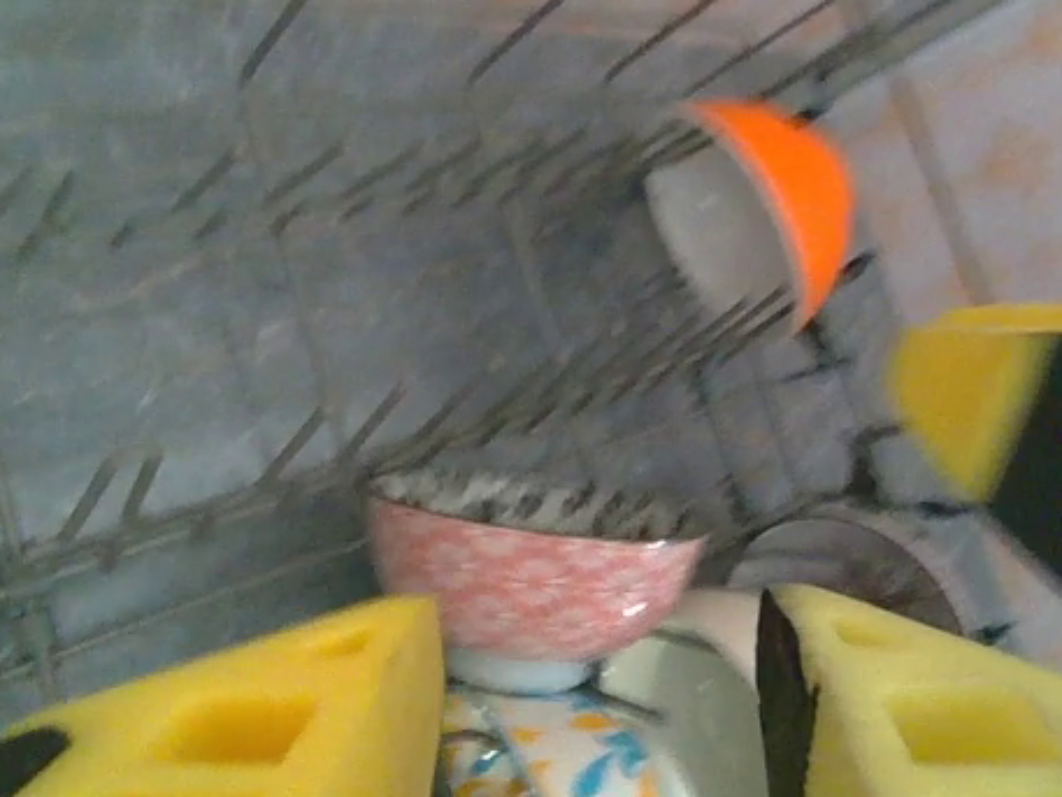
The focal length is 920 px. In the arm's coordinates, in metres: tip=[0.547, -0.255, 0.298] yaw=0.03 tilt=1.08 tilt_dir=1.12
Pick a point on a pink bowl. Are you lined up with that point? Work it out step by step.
Pink bowl: pixel (533, 575)
Spot straight below the gripper: (40, 699)
Gap right in the picture: about 0.095 m
Gap up in the picture: about 0.031 m
Picture right, in the arm's axes = (cos(yaw), sin(yaw)) = (cos(0.03), sin(0.03)) = (1.000, 0.030)
Picture up, in the arm's axes = (-sin(yaw), cos(yaw)) = (-0.030, 1.000)
Move = gap right * picture right + gap up * picture up = 0.095 * (1.000, 0.030) + 0.031 * (-0.030, 1.000) = (0.094, 0.034) m
Target = tip + move = (0.547, -0.255) + (0.094, 0.034) = (0.641, -0.221) m
Distance to move = sqrt(0.094^2 + 0.034^2) = 0.100 m
Lined up (within 0.02 m)? 0.100 >= 0.02, so no
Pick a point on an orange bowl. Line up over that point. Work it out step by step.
Orange bowl: pixel (777, 203)
Spot straight below the gripper: (40, 699)
Gap right in the picture: about 0.191 m
Gap up in the picture: about 0.180 m
Picture right, in the arm's axes = (cos(yaw), sin(yaw)) = (cos(0.03), sin(0.03)) = (1.000, 0.030)
Picture up, in the arm's axes = (-sin(yaw), cos(yaw)) = (-0.030, 1.000)
Move = gap right * picture right + gap up * picture up = 0.191 * (1.000, 0.030) + 0.180 * (-0.030, 1.000) = (0.186, 0.186) m
Target = tip + move = (0.547, -0.255) + (0.186, 0.186) = (0.733, -0.069) m
Distance to move = sqrt(0.186^2 + 0.186^2) = 0.263 m
Already lined up (within 0.02 m)? 0.263 >= 0.02, so no
